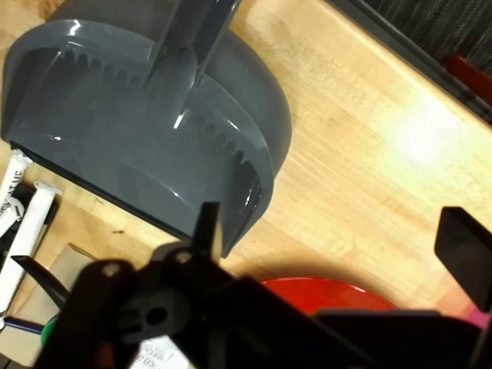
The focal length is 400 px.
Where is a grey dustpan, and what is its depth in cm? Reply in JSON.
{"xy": [151, 118], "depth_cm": 33.1}
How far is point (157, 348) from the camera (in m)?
0.36
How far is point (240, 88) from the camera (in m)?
0.25
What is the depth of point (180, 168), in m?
0.35
